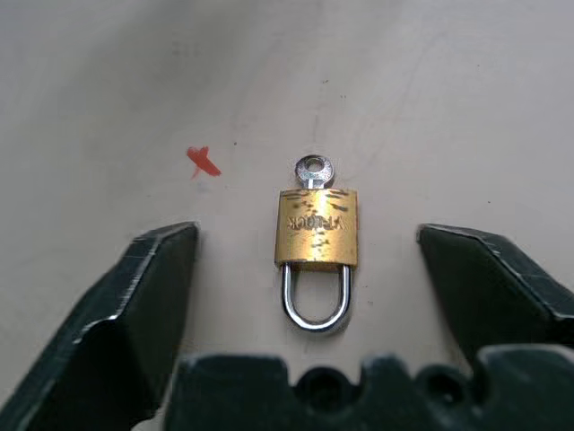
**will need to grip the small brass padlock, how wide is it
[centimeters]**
2.3 cm.

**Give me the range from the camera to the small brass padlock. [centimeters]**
10.1 cm.

